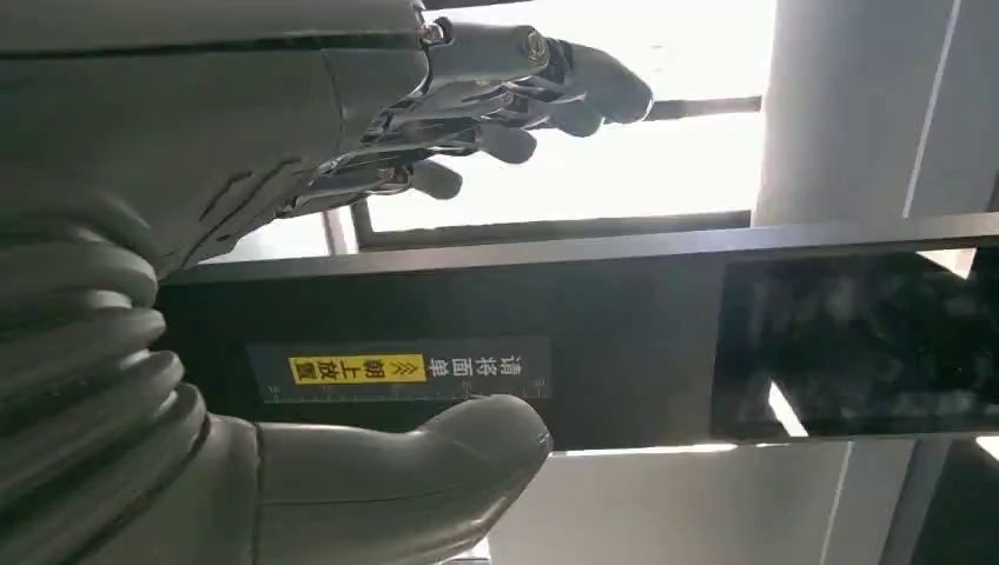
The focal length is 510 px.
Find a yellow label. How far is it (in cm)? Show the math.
Position in the image: (358, 370)
Edge pixels: (291, 371), (424, 367)
Size in pixels = √((424 - 291)² + (371 - 367)²) = 133 px
Physical size ≈ 8.9 cm
Distance from the camera = focal length × physical size / size in pixels = 510 × 8.9 / 133 = 34.1 cm
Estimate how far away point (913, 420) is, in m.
0.312
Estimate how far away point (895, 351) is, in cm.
29.3
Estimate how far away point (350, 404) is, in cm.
33.4
